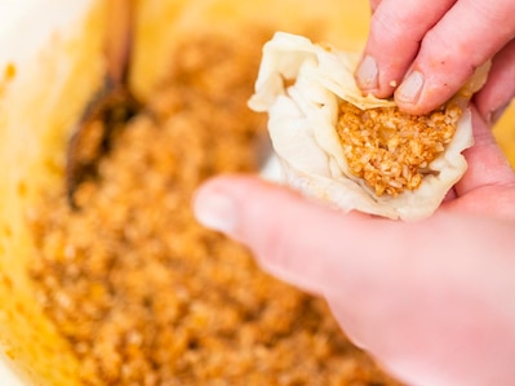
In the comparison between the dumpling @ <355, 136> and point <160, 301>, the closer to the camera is the dumpling @ <355, 136>.
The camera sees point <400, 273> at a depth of 261mm.
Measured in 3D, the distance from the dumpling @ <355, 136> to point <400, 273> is 149mm.
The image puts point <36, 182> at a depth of 484mm.
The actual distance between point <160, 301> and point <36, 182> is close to 74mm.
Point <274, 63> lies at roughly 429mm from the camera.
